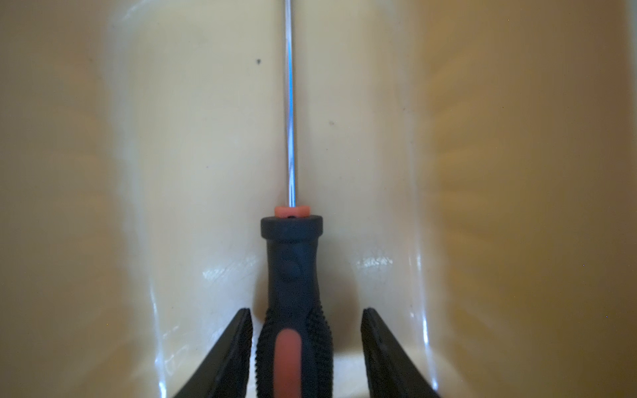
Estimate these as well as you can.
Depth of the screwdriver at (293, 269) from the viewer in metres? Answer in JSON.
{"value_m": 0.081}
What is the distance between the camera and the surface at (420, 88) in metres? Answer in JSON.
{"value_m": 0.100}
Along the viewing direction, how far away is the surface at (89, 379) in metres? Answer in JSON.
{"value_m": 0.082}
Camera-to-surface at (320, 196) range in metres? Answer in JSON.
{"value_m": 0.106}
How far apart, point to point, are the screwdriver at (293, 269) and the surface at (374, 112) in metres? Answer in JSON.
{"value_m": 0.075}
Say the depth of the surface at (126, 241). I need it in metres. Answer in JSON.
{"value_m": 0.100}
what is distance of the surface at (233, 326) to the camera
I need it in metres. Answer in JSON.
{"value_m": 0.079}
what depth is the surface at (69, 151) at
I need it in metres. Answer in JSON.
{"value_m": 0.084}
